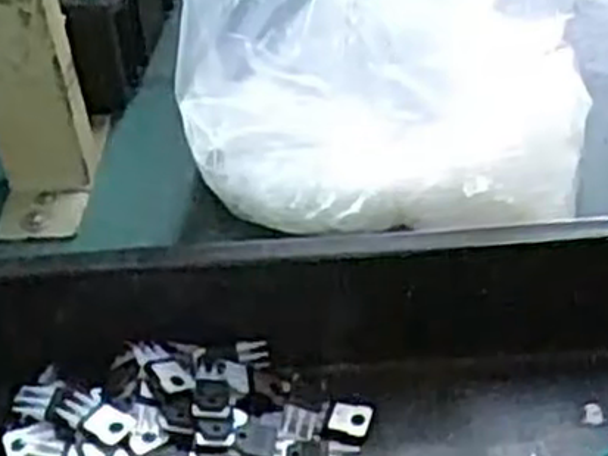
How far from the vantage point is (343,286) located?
0.465 m

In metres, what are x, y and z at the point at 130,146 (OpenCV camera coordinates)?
(-0.106, -0.050, 0.635)

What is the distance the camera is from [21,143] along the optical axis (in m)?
0.594

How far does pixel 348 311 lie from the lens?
18.56 inches

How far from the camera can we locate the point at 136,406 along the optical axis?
0.445 meters

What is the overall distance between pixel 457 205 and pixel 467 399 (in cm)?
10.1

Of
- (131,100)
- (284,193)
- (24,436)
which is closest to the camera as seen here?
(24,436)

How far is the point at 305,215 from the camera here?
1.801 feet

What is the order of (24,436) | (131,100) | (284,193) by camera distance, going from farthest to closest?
1. (131,100)
2. (284,193)
3. (24,436)

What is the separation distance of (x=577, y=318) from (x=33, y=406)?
24.5 centimetres

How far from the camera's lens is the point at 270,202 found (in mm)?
553

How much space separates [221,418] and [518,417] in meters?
0.133

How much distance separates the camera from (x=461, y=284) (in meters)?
0.460

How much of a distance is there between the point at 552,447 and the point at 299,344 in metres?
0.122

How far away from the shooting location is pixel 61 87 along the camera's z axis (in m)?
0.579

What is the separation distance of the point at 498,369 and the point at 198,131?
18.3cm

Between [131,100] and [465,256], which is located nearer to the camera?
[465,256]

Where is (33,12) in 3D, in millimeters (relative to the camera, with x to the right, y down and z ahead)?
(-143, -114, 548)

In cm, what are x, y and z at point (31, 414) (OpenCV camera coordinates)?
(-11.6, 7.9, 45.6)

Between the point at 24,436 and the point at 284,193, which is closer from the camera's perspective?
the point at 24,436

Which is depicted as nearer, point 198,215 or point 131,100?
point 198,215

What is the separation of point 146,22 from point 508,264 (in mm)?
354

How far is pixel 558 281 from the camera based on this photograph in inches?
18.09
